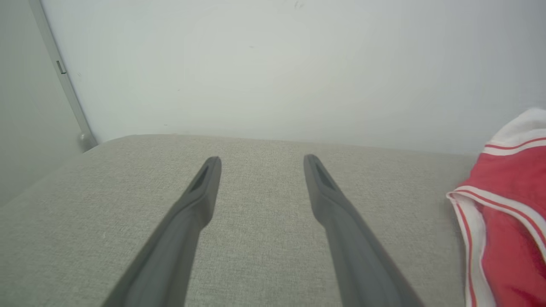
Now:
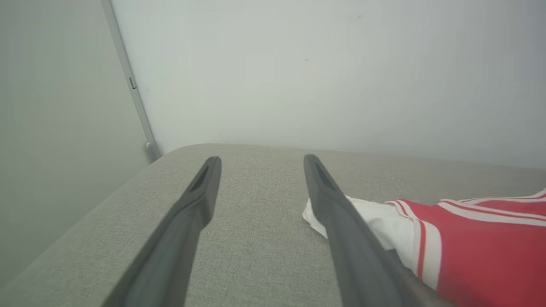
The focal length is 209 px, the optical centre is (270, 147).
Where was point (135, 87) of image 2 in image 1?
[65, 72]
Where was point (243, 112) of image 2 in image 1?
[189, 101]
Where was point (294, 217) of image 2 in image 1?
[220, 206]
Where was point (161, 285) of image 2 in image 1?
on the gripper
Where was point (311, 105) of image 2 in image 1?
[259, 95]
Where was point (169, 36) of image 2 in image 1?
[101, 14]
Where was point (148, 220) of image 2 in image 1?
[56, 217]
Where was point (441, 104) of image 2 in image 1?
[380, 95]
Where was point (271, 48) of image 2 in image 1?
[215, 33]
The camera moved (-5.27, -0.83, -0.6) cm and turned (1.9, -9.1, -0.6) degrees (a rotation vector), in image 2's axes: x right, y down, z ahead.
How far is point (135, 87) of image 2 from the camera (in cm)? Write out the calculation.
In image 1: (65, 72)
Lens distortion: too large to triangulate
Estimated depth ≈ 68.5 cm
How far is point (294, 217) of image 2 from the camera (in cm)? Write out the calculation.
In image 1: (220, 206)
Lens distortion: small
Without the rotation = (220, 206) rotated by (-1.9, 9.1, 0.6) degrees = (253, 212)
Parallax in x = 253 - 294 = -41 px
Pixels from centre = 253 - 270 = -17 px
Depth = (focal length × move right - pixels from centre × move ahead) / parallax = (209 × (-5.27) - (-17) × (-0.6)) / (-41) = (-1101.43 - 10.2) / (-41) = -1111.63 / (-41) = 27.1 cm
